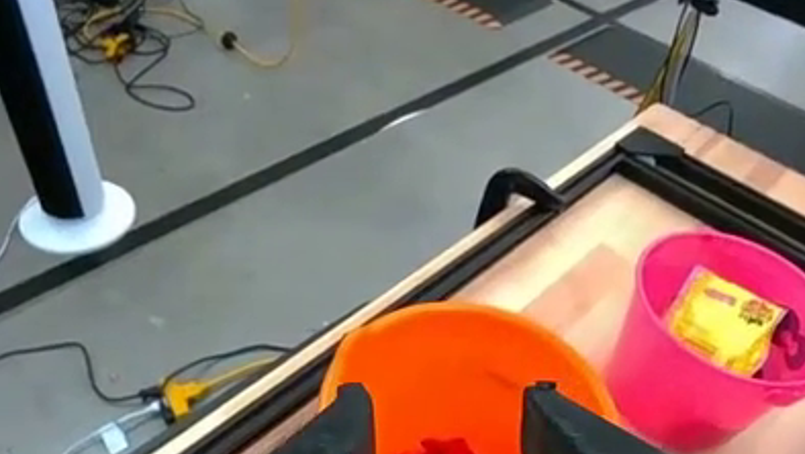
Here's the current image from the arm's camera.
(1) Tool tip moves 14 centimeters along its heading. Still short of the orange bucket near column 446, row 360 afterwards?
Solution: yes
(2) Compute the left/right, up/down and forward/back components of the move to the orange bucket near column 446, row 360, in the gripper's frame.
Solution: 2.5 centimeters right, then 13.0 centimeters down, then 29.6 centimeters forward
